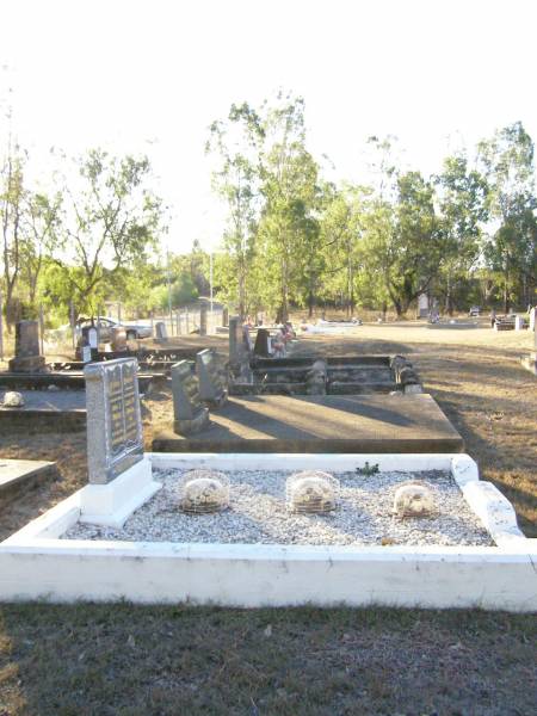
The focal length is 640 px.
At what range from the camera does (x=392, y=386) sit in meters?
11.2

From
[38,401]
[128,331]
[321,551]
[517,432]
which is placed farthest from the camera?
[128,331]

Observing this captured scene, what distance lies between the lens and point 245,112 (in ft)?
96.1

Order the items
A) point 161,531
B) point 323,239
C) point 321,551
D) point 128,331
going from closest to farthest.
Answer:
point 321,551
point 161,531
point 128,331
point 323,239

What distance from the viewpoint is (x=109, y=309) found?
45.2 m

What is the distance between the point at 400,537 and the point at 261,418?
13.7 feet

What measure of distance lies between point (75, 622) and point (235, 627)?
3.07 ft

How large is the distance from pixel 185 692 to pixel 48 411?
7121 millimetres

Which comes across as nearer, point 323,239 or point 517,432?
point 517,432

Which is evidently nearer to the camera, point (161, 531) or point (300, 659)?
point (300, 659)

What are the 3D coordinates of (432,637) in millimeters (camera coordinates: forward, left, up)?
(3439, -883, -1505)

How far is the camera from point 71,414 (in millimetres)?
9273

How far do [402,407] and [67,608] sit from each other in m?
6.14

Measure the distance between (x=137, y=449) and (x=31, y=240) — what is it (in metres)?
18.2

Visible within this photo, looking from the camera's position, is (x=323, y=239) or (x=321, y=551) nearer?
(x=321, y=551)

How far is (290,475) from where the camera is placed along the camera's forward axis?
606 cm

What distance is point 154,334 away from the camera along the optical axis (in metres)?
26.8

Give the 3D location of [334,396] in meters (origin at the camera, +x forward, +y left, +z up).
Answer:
(10.14, -1.05, -0.62)

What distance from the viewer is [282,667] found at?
3180mm

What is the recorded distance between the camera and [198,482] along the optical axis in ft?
16.6

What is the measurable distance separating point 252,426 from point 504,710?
17.3ft

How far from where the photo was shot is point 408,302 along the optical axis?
45.8 m

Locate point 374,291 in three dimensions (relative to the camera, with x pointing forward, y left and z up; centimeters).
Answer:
(4531, -748, 469)
